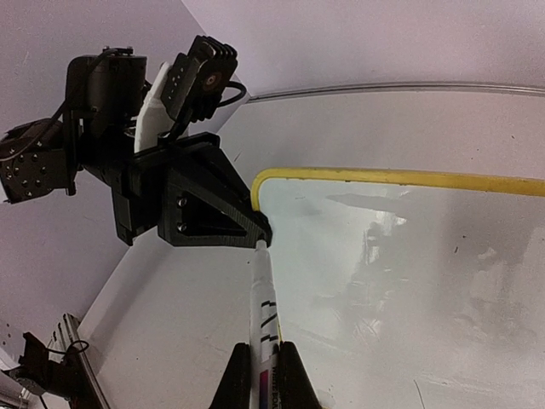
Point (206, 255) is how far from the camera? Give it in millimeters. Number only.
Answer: 455
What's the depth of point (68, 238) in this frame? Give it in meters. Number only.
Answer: 0.52
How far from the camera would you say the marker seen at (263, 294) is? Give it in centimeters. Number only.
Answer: 11
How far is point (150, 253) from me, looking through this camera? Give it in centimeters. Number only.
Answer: 55
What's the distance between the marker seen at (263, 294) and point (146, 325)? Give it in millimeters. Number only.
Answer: 405
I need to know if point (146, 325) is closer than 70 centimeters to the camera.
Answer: Yes
